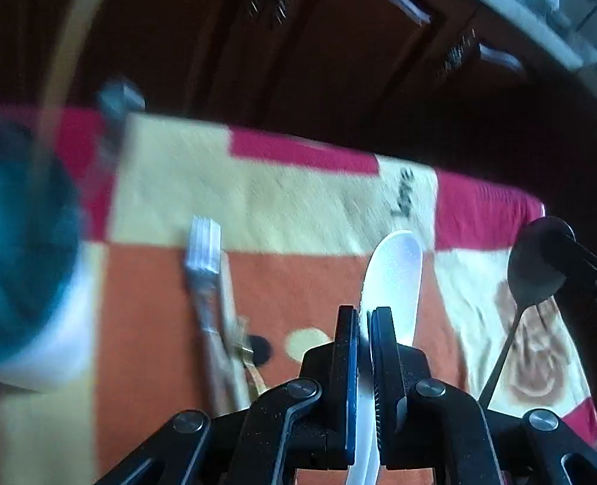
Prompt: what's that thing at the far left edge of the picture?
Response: a blurry teal and white container

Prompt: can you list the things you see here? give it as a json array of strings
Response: ["fork", "spoon", "white utensil", "teal and white container", "patterned cloth", "dark wooden cabinets", "black gripper"]

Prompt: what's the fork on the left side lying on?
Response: it's lying on a colorful patchwork-patterned cloth.

Prompt: Distance, the fork at (204, 259) to the metal spoon at (535, 267)? Answer in millimeters.
Response: roughly 246 mm

Prompt: I need to know: is the metal spoon at (535, 267) nearer the camera than the fork at (204, 259) is?
Response: yes

